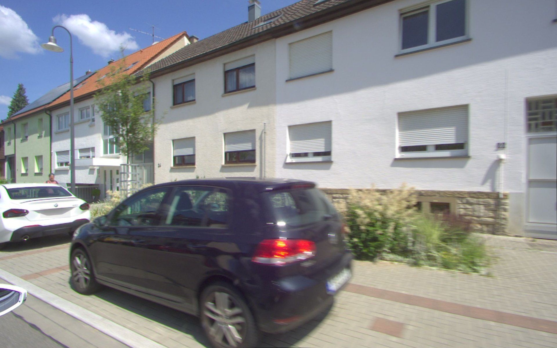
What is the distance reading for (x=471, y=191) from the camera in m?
7.35

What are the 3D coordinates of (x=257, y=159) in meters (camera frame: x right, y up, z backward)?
(-0.84, 0.75, -11.30)

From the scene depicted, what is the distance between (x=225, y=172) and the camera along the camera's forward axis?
12.3m

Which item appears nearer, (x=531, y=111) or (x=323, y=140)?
(x=531, y=111)

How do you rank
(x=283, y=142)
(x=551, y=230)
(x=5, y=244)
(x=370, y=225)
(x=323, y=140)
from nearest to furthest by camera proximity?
(x=370, y=225) < (x=5, y=244) < (x=551, y=230) < (x=323, y=140) < (x=283, y=142)

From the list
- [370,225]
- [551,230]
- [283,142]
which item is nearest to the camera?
[370,225]

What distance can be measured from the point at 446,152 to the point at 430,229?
3759mm

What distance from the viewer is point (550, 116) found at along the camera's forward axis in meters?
6.75

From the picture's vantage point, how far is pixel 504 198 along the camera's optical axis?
7.00 meters

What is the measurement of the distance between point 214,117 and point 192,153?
221 centimetres

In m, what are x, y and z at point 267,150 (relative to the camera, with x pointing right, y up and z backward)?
(-0.42, 1.08, -11.02)

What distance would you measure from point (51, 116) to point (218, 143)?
18.5 metres

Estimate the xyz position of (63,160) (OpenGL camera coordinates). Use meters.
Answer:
(-16.36, 1.36, -21.65)

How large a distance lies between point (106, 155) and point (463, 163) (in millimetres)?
18983

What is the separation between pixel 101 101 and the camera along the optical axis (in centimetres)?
646

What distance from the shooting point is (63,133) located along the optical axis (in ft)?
70.6

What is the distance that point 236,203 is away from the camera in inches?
104

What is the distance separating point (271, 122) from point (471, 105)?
6.34 metres

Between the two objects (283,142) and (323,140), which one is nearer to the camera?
(323,140)

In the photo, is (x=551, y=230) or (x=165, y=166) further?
(x=165, y=166)

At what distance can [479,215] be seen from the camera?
727 cm

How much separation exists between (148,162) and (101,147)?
482cm

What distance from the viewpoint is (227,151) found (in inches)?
486
